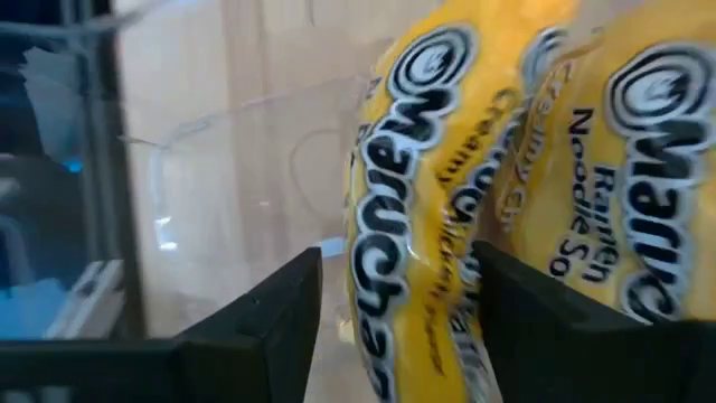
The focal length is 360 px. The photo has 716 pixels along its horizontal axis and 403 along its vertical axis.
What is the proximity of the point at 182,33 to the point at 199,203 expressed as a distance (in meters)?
0.088

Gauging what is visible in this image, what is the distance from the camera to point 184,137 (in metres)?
0.180

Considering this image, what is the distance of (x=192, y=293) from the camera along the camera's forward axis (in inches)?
6.94

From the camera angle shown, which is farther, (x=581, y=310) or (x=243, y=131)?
(x=243, y=131)

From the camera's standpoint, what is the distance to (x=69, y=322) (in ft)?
0.552

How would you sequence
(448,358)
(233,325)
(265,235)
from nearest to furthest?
(233,325) → (448,358) → (265,235)

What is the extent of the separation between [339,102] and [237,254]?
0.284 feet

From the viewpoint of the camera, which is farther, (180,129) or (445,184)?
(180,129)

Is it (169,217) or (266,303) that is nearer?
(266,303)

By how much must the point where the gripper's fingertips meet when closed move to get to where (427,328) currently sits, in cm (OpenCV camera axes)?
(0.5, 1.1, -2.6)

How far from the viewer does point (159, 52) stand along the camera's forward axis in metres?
0.185

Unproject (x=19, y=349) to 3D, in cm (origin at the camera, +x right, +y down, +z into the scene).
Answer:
(-3.3, 1.4, 3.5)

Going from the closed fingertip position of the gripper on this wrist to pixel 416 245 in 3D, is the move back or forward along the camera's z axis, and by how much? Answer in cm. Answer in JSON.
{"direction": "back", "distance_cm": 2.7}

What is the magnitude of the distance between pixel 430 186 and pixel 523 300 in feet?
0.102

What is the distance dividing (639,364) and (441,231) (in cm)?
4.2

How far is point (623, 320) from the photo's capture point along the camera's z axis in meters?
0.061

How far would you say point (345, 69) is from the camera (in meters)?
0.170

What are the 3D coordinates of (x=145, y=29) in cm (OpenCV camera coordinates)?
(-11.1, -8.9, 18.7)

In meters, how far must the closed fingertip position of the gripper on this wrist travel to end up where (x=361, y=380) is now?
0.084

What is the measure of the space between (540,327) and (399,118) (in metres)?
0.054

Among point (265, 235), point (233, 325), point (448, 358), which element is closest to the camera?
point (233, 325)

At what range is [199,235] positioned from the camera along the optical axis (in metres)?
0.177

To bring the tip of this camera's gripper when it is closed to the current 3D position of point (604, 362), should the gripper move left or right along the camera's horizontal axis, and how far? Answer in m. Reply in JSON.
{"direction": "right", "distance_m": 0.027}

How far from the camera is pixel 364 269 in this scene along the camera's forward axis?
0.278ft

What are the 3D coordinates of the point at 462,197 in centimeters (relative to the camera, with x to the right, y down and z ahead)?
(2.5, -0.1, 8.6)

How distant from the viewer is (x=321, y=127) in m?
0.170

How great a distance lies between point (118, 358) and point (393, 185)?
6.2cm
